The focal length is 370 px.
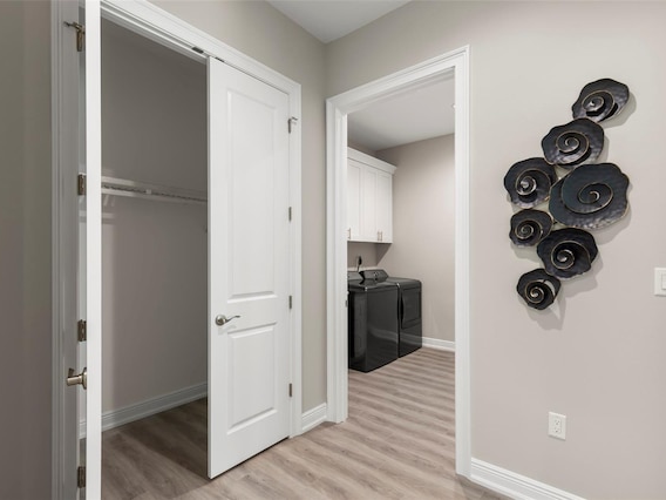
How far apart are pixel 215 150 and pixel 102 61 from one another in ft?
4.68

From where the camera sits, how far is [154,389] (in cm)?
298

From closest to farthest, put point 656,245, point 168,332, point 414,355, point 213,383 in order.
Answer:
1. point 656,245
2. point 213,383
3. point 168,332
4. point 414,355

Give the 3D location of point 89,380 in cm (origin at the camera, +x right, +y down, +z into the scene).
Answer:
(-70, 37, 108)

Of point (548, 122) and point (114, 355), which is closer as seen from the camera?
point (548, 122)

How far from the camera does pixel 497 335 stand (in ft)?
6.44

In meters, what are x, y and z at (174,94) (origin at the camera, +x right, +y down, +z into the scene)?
(-1.32, -1.29, 3.13)

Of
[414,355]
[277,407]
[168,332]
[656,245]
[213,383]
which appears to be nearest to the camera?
[656,245]

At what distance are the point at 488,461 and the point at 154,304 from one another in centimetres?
257

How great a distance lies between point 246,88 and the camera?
2.23 m

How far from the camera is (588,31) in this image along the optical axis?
171 cm

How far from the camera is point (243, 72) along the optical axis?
2216 millimetres

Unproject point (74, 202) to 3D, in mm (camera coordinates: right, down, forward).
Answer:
(-897, -165, 1312)

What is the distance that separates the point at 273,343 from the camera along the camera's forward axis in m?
2.39

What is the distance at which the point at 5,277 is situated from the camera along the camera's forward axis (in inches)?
54.2

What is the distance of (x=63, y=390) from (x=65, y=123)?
3.25 feet

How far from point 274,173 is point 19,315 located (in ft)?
4.81

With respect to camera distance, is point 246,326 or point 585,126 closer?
point 585,126

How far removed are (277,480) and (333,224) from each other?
164 centimetres

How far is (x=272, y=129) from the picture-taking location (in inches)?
94.0

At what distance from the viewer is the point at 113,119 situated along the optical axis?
276 centimetres

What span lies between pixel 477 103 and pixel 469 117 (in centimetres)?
8

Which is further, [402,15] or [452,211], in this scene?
[452,211]
